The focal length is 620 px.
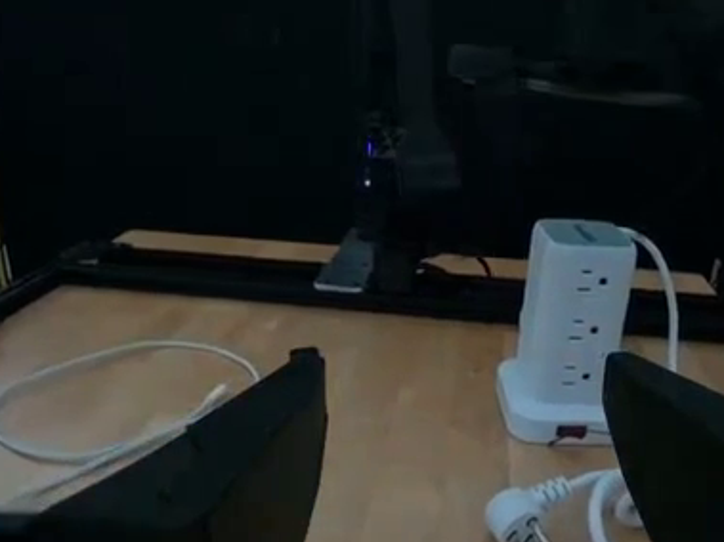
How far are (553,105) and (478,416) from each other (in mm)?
235

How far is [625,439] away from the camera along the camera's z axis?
3.68 inches

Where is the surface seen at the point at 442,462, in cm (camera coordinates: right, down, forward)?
(5.5, 13.0, 41.5)

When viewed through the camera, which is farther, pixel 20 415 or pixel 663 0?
pixel 20 415

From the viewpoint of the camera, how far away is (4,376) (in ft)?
1.681

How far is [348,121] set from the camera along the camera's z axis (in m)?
1.087

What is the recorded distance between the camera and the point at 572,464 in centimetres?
41.3

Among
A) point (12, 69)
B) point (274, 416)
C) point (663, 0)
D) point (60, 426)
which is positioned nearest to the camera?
point (274, 416)

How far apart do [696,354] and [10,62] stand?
4.280 ft

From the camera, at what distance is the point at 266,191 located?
1179 mm

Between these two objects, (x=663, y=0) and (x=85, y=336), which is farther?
(x=85, y=336)

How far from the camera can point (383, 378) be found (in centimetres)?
51.1

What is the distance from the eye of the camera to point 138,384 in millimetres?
501

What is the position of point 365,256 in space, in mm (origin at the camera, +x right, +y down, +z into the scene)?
(5, -16, 693)

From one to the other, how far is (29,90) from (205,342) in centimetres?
95.7

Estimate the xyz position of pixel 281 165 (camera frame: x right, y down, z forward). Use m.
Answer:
(-0.145, -0.195, 1.152)

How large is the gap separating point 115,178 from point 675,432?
1.316 metres

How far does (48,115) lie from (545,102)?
3.866 ft

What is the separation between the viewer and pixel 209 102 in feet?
3.790

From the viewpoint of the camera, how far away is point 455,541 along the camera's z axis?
35.3cm

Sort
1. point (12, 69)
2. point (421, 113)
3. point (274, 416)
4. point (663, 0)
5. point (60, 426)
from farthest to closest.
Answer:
1. point (12, 69)
2. point (421, 113)
3. point (60, 426)
4. point (663, 0)
5. point (274, 416)

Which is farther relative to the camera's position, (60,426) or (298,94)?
(298,94)

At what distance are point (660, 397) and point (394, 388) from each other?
423 mm
